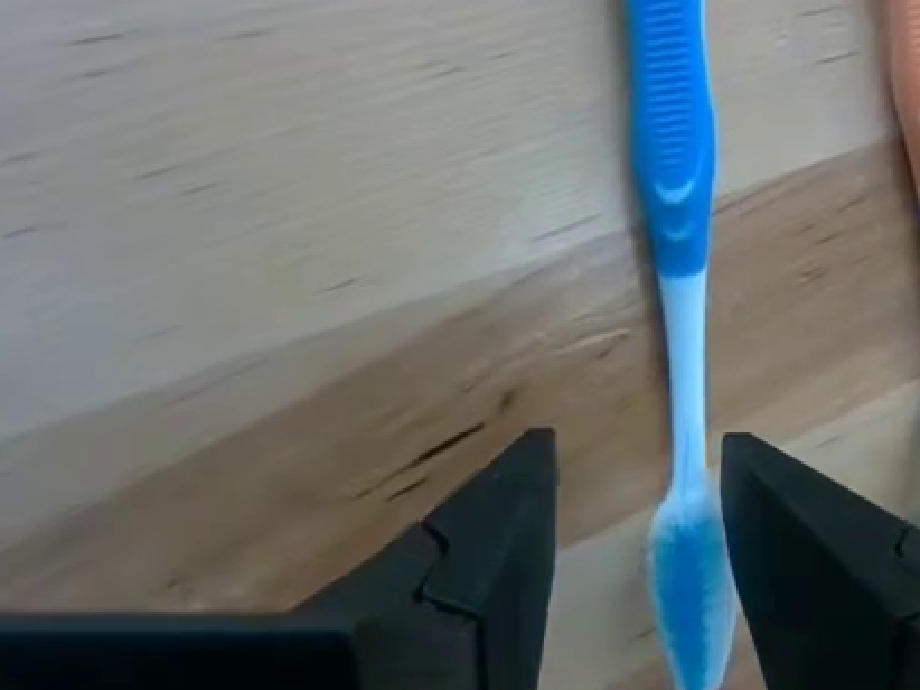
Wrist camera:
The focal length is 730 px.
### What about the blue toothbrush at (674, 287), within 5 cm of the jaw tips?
Yes

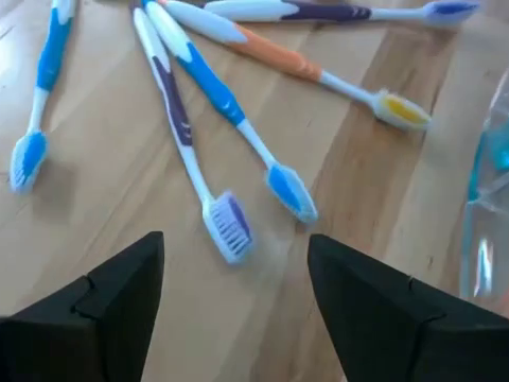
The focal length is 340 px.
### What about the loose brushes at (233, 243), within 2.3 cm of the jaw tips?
No

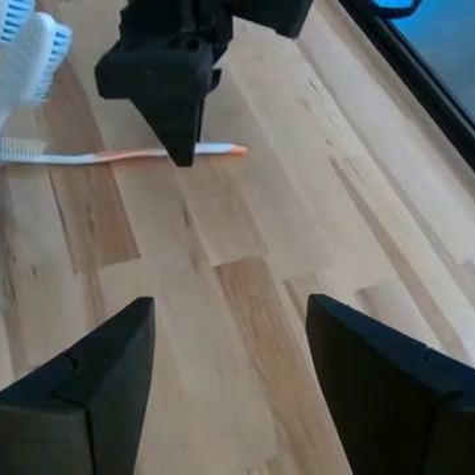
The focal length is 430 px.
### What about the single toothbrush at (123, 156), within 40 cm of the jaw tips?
Yes

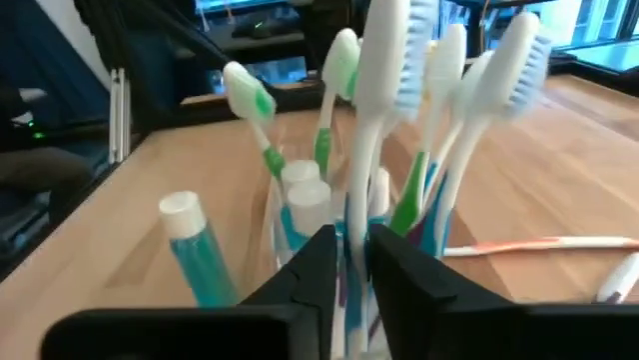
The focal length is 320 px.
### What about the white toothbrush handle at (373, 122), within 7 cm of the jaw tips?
Yes

